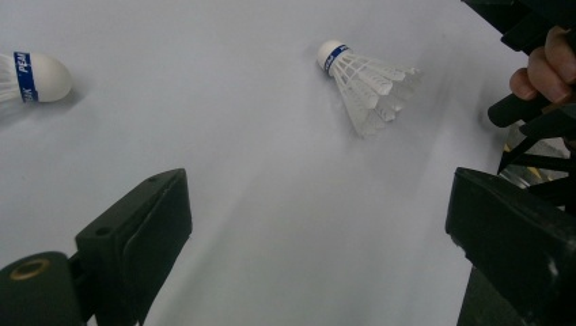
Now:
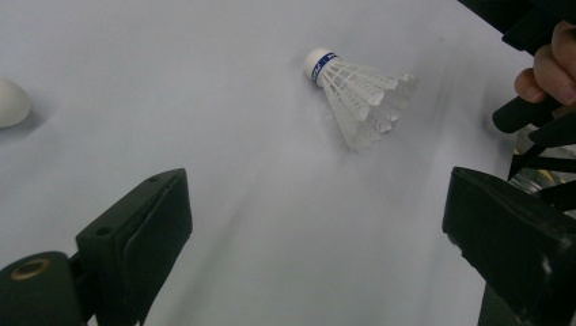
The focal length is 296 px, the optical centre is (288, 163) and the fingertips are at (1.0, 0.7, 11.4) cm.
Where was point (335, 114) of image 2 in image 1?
[345, 102]
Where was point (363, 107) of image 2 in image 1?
[373, 97]
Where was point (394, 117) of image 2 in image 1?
[398, 107]
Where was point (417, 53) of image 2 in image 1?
[421, 49]
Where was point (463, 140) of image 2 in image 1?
[460, 132]
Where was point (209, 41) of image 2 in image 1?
[229, 29]
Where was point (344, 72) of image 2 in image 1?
[355, 64]
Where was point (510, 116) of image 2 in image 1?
[503, 111]
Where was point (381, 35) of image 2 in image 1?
[388, 30]
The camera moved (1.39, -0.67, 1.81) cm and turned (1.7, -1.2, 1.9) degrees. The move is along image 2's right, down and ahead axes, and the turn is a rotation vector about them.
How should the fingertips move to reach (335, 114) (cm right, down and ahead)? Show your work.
Same point in image 1: (345, 102)
Lens distortion: small
Corrected for the turn = (345, 102) rotated by (-1.7, 1.2, -1.9) degrees = (349, 109)
Shift in x = 349 − 335 = 14 px
Pixels from centre = 349 − 288 = 61 px
Depth = (focal length × move right − pixels from centre × move ahead) ÷ shift = (296 × 1.39 − 61 × 1.81) ÷ 14 = (411.44 − 110.41) ÷ 14 = 301.03 ÷ 14 = 21.5 cm
Right of the camera = (x − centre x) × depth ÷ focal length = (335 − 288) × 21.5 ÷ 296 = 3.4 cm
Down from the camera = (y − centre y) × depth ÷ focal length = (114 − 163) × 21.5 ÷ 296 = -3.6 cm
Offset = (right, down, depth) − fingertips = (3.4, -3.6, 21.5) − (1.0, 0.7, 11.4) = (2.4, -4.3, 10.1) cm
If I closed now, would that point be between the fingertips? no
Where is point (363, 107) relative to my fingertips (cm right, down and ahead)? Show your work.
Same point in image 1: (373, 97)
Lens distortion: small
Corrected for the turn = (373, 97) rotated by (-1.7, 1.2, -1.9) degrees = (377, 103)
Shift in x = 377 − 363 = 14 px
Pixels from centre = 377 − 288 = 89 px
Depth = (focal length × move right − pixels from centre × move ahead) ÷ shift = (296 × 1.39 − 89 × 1.81) ÷ 14 = (411.44 − 161.09) ÷ 14 = 250.35 ÷ 14 = 17.9 cm
Right of the camera = (x − centre x) × depth ÷ focal length = (363 − 288) × 17.9 ÷ 296 = 4.5 cm
Down from the camera = (y − centre y) × depth ÷ focal length = (107 − 163) × 17.9 ÷ 296 = -3.4 cm
Offset = (right, down, depth) − fingertips = (4.5, -3.4, 17.9) − (1.0, 0.7, 11.4) = (3.5, -4.1, 6.5) cm
If I closed now, would that point be between the fingertips? no
